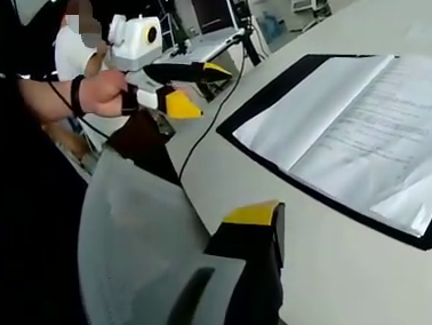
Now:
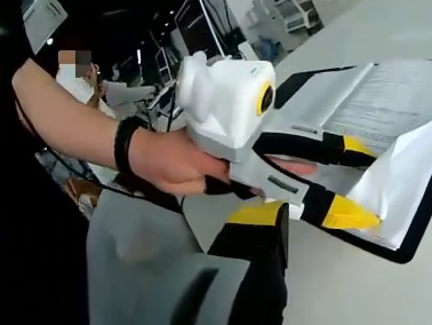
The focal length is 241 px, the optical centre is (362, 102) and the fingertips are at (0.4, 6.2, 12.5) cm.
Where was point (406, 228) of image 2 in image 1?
[428, 218]
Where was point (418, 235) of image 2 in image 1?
out of view
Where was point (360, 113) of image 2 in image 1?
[383, 103]
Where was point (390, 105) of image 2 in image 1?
[413, 99]
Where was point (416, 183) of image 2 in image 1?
out of view
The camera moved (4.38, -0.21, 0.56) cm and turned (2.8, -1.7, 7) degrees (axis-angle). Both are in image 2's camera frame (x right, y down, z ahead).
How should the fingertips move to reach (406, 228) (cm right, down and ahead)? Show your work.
Same point in image 1: (428, 218)
Lens distortion: too large to triangulate
Depth by eye ≈ 18.5 cm
Right of the camera ≈ 3.7 cm
Down from the camera ≈ 10.8 cm
Offset = (right, down, depth) - fingertips = (3.7, 10.8, 18.5) - (0.4, 6.2, 12.5) = (3.3, 4.6, 6.0) cm
Between the fingers? no
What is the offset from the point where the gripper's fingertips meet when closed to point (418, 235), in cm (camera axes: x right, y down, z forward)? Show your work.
Same point in image 1: out of view, so can't triangulate
Depth by eye ≈ 18.0 cm
Right of the camera ≈ 4.8 cm
Down from the camera ≈ 11.3 cm
Offset = (right, down, depth) - fingertips = (4.8, 11.3, 18.0) - (0.4, 6.2, 12.5) = (4.4, 5.1, 5.5) cm
Between the fingers? no
